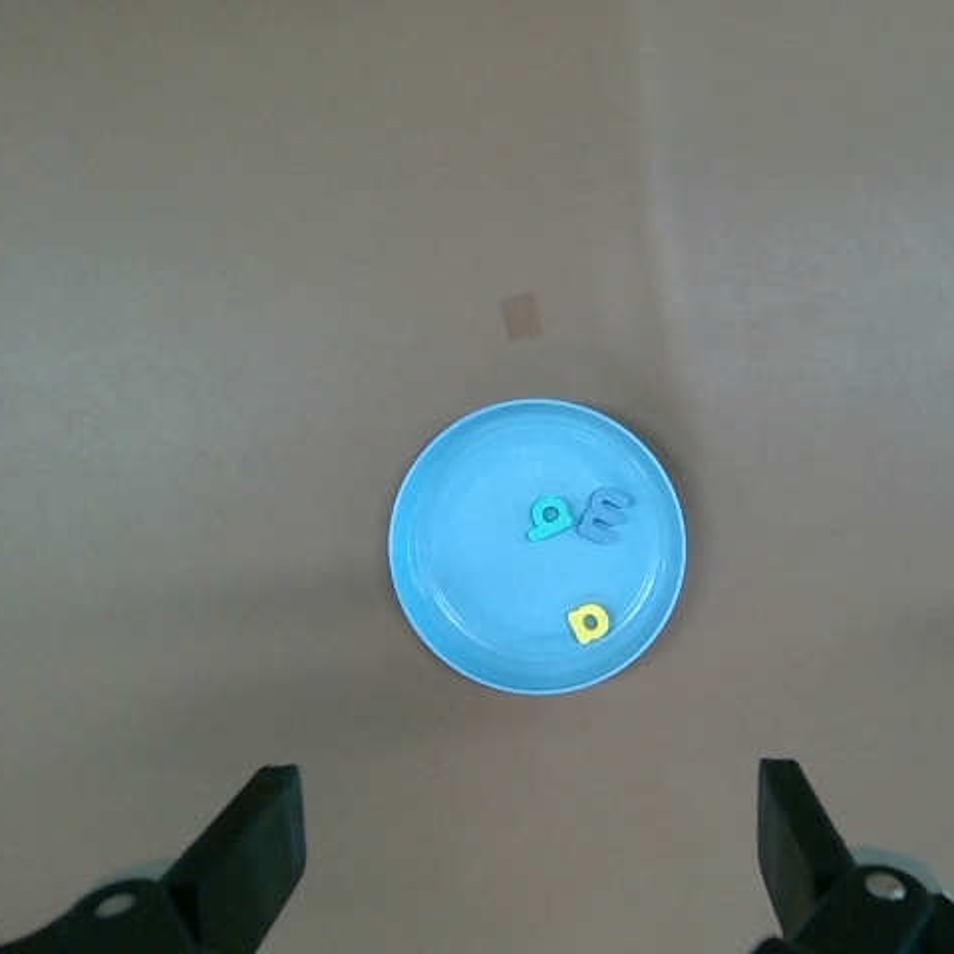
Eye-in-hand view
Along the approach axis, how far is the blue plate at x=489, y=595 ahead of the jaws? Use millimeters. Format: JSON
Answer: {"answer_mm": 368}
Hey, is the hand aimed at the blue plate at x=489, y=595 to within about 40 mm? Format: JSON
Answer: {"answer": false}
